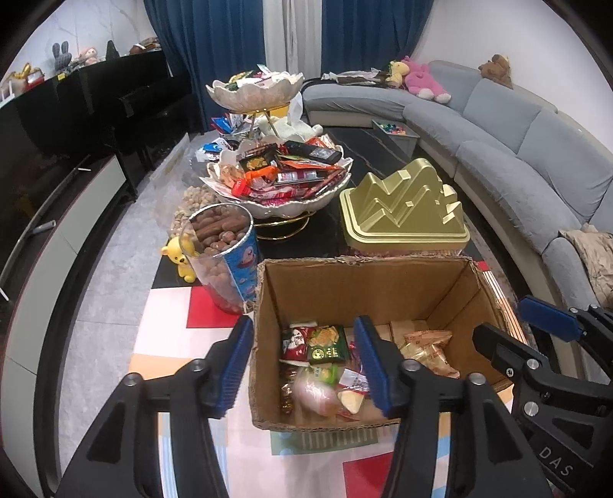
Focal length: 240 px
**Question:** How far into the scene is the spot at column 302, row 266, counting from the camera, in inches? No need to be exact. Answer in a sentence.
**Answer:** Along the camera's viewing axis, the spot at column 302, row 266 is 9 inches out.

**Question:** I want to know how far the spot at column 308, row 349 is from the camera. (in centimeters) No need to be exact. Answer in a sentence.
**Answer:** From the lens, the spot at column 308, row 349 is about 28 centimeters away.

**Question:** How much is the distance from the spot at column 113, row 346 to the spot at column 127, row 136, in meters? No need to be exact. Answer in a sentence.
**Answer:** distance from the spot at column 113, row 346 to the spot at column 127, row 136 is roughly 1.35 meters

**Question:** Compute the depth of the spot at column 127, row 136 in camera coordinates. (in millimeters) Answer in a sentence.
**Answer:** The spot at column 127, row 136 lies at roughly 1104 millimeters from the camera.

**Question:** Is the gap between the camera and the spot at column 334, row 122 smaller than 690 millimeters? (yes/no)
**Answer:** no

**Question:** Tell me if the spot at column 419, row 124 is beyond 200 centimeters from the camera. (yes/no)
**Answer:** no

